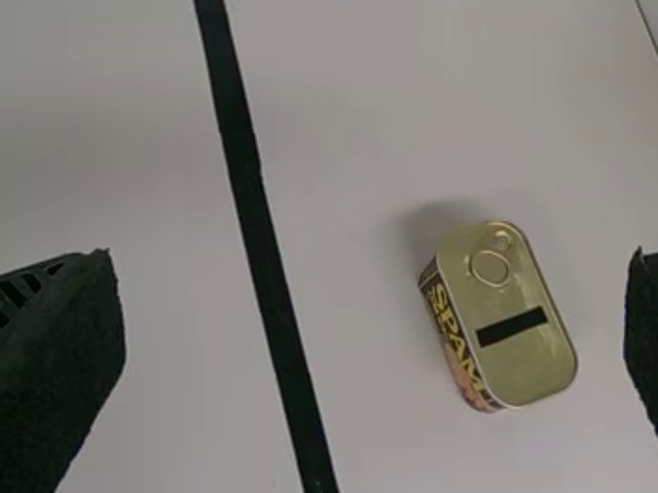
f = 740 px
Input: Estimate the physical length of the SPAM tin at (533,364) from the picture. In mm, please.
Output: 101 millimeters.
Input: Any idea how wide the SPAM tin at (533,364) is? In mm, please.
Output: 65 millimeters.
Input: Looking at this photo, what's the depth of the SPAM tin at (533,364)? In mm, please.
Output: 389 millimeters.
